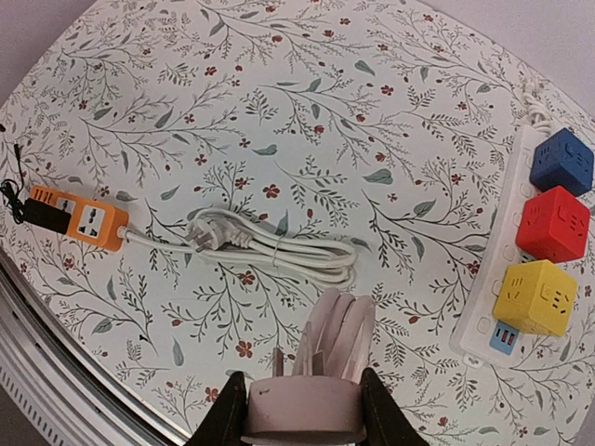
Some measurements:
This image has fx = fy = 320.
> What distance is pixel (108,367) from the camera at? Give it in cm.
29.2 cm
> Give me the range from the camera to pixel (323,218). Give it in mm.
333 mm
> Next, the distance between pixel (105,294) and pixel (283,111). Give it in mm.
302 mm
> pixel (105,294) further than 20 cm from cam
yes
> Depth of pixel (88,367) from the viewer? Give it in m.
0.301 m
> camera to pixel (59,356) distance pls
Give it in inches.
11.6 in
